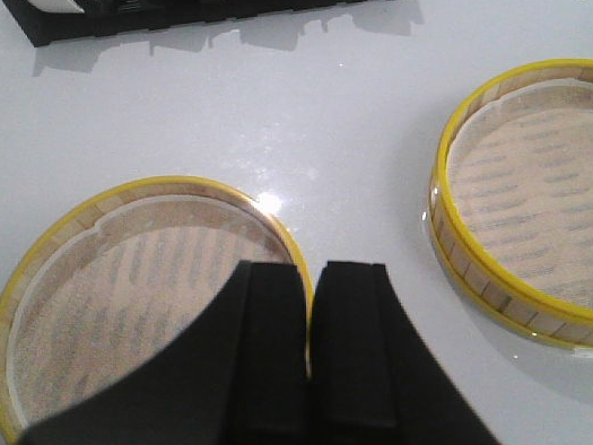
Which of point (191, 184) or point (54, 12) is the shorter distance from the camera?
=> point (191, 184)
Estimate the distance from the camera to point (43, 153). No need to be exact.
=> approx. 53 centimetres
Estimate depth: point (340, 276). No need to be exact.
=> approx. 11 centimetres
I'm trying to tell which is farther from the camera, point (189, 36) or point (387, 230).
=> point (189, 36)
What is the depth value of point (576, 69)? No need to be exact.
=> approx. 44 centimetres
